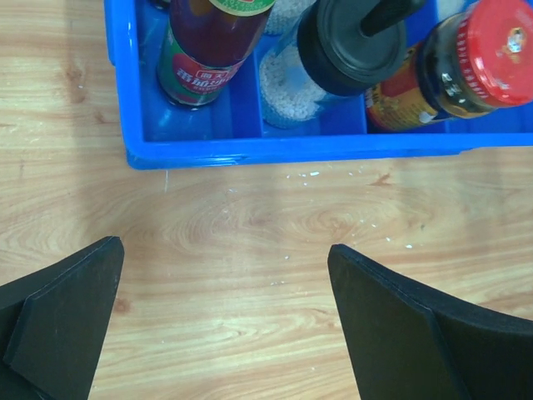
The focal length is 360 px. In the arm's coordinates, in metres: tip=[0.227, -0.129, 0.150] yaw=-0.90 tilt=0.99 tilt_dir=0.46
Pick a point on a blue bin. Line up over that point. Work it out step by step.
Blue bin: at (202, 143)
Where the gripper would land: (171, 241)
Offset right in the image ≈ 0.002 m
Offset up in the image ≈ 0.056 m
Image right, in the arm's axes = (cos(yaw), sin(yaw)) = (cos(-0.90), sin(-0.90)) = (0.622, -0.783)
Image up, in the arm's axes = (-sin(yaw), cos(yaw)) = (0.783, 0.622)
Move = offset right * image right + offset up * image up = 0.002 * (0.622, -0.783) + 0.056 * (0.783, 0.622) = (0.045, 0.033) m
Goal = tip + move = (0.227, -0.129) + (0.045, 0.033) = (0.272, -0.096) m
Length of the move = sqrt(0.045^2 + 0.033^2) = 0.056 m
Lined up already (within 0.02 m)? 0.056 >= 0.02, so no
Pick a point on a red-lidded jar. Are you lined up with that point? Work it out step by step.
Red-lidded jar: at (472, 71)
Where the gripper would land: (171, 241)
Offset right in the image ≈ 0.141 m
Offset up in the image ≈ 0.097 m
Image right, in the arm's axes = (cos(yaw), sin(yaw)) = (cos(-0.90), sin(-0.90)) = (0.622, -0.783)
Image up, in the arm's axes = (-sin(yaw), cos(yaw)) = (0.783, 0.622)
Move = offset right * image right + offset up * image up = 0.141 * (0.622, -0.783) + 0.097 * (0.783, 0.622) = (0.164, -0.050) m
Goal = tip + move = (0.227, -0.129) + (0.164, -0.050) = (0.391, -0.179) m
Length of the move = sqrt(0.164^2 + (-0.050)^2) = 0.171 m
Lined up (within 0.02 m)? 0.171 >= 0.02, so no
